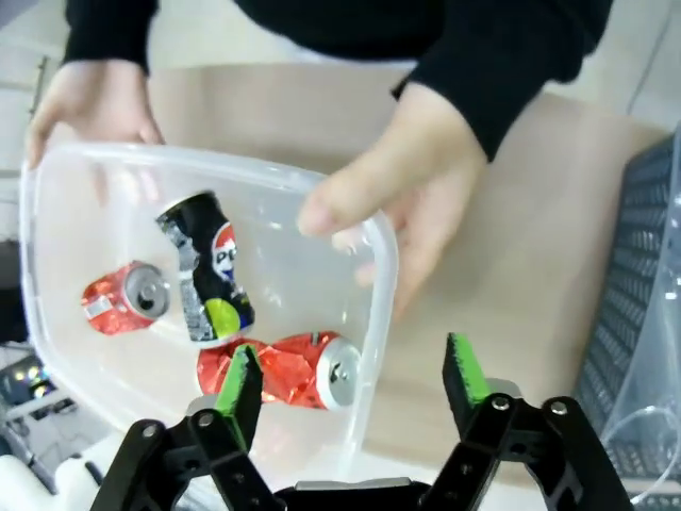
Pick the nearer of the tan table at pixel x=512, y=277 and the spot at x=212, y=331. the spot at x=212, y=331
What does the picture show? A person in dark sleeves holds a clear plastic bin with crushed drink cans in it over a tan table, in front of a black gripper with green-tipped fingers.
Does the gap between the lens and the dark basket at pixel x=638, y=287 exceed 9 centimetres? yes
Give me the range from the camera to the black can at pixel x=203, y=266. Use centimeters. about 22.3 centimetres
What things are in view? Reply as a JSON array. ["clear plastic bin", "black can", "small red can", "crushed red can", "person's hands", "tan table", "dark gray basket", "black gripper with green tips"]
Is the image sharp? No, it looks somewhat soft and hazy, with bright lighting.
